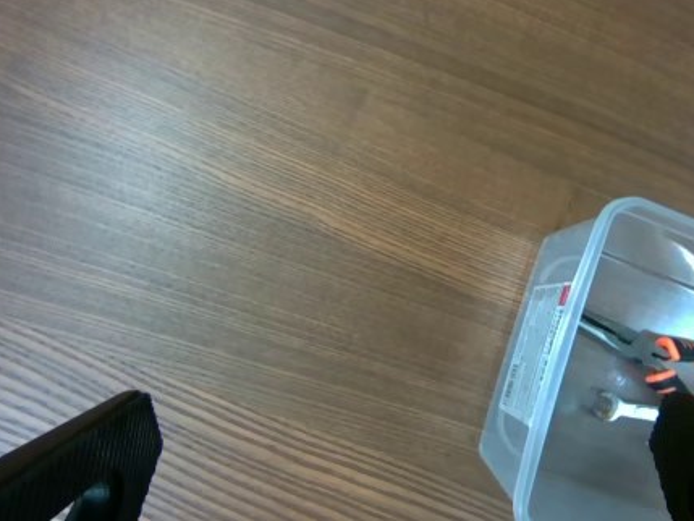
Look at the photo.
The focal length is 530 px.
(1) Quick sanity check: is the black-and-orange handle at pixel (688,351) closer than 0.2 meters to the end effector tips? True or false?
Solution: False
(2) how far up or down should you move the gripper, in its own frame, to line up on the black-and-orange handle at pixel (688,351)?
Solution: 0.165 meters down
